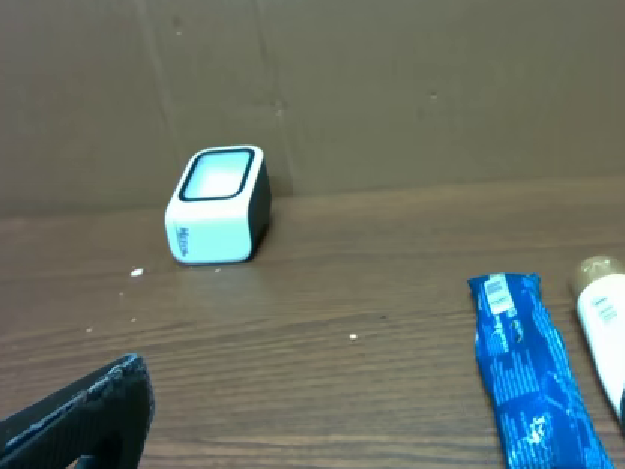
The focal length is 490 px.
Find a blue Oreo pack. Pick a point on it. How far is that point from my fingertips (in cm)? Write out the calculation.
Where the fingertips would meet: pixel (383, 382), depth ≈ 9.5 cm
Blue Oreo pack: pixel (547, 433), depth ≈ 25.2 cm
Forward = object depth - fingertip depth = 25.2 - 9.5 = 15.7 cm
Right of the fingertips ≈ 8.5 cm
Down from the fingertips ≈ 8.5 cm
Straight-line distance = √(forward² + right² + down²) = √(15.7² + 8.5² + 8.5²) = 19.8 cm
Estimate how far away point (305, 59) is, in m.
0.581
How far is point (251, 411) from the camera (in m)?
0.328
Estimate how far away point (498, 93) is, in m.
0.581
